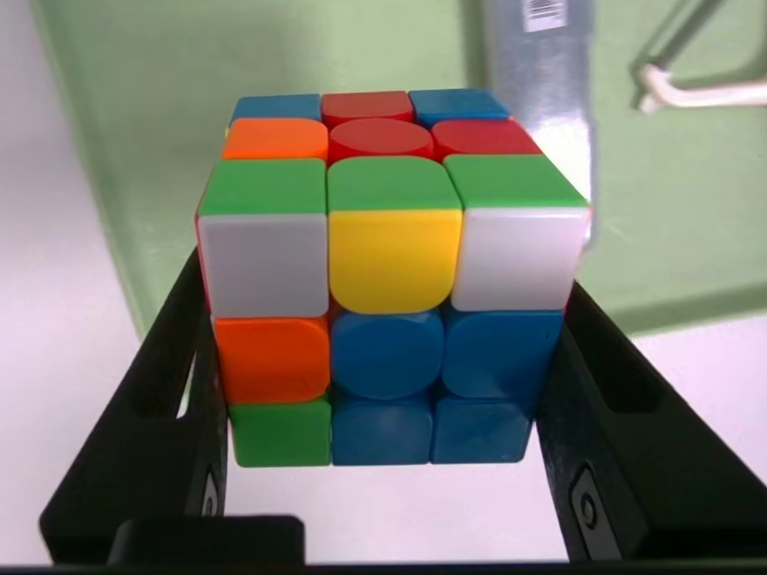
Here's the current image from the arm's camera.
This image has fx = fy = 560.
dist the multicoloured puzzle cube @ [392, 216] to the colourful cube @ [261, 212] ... 20 mm
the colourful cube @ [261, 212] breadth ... 20 mm
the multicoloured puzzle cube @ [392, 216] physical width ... 60 mm
